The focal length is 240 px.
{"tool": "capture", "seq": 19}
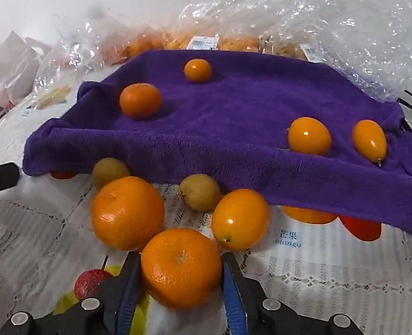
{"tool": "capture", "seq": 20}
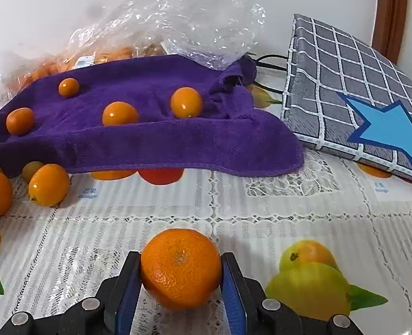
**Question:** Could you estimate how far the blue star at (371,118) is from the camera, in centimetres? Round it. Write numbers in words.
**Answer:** twenty-three centimetres

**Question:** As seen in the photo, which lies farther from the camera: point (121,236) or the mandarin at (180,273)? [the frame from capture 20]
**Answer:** point (121,236)

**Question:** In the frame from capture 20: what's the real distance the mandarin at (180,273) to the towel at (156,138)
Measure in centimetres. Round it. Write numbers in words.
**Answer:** eleven centimetres

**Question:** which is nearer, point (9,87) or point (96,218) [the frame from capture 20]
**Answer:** point (96,218)

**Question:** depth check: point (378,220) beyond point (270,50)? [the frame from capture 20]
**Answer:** no

